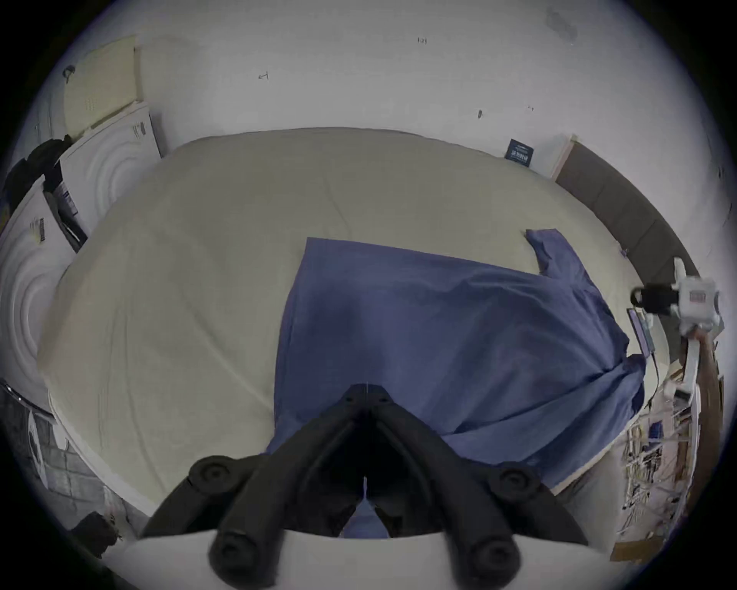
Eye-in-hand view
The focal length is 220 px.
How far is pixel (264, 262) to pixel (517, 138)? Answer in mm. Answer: About 1290 mm.
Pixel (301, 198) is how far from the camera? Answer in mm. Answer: Approximately 343 mm.
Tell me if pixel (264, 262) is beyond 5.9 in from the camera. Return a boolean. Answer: true
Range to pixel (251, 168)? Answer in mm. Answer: Maybe 415 mm.
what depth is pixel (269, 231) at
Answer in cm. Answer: It's 28.9 cm away.
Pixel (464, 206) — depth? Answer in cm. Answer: The depth is 39.7 cm.
